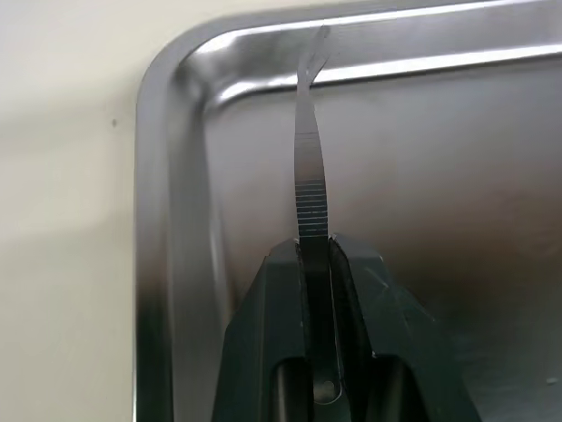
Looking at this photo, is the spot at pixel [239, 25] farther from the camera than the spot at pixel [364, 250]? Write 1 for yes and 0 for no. 1
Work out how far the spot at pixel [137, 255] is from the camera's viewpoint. 109 millimetres.
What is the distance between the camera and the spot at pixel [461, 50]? 167 millimetres.
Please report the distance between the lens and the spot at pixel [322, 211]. 94 millimetres.
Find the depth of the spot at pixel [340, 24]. 154 millimetres.
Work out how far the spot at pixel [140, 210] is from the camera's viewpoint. 117 millimetres.
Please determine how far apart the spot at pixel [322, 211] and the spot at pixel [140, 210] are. 62 millimetres.
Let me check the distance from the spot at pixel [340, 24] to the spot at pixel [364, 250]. 115 millimetres.
